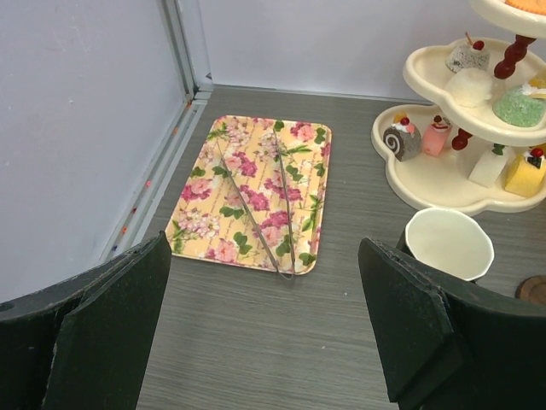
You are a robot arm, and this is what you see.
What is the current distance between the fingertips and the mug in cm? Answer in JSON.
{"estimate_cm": 28.3}
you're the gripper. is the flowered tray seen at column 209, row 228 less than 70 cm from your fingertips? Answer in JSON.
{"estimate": true}
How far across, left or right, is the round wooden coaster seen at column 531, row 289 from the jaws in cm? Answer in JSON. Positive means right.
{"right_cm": 32.4}
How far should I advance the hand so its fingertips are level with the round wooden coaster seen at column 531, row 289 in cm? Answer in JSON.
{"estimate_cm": 9.9}
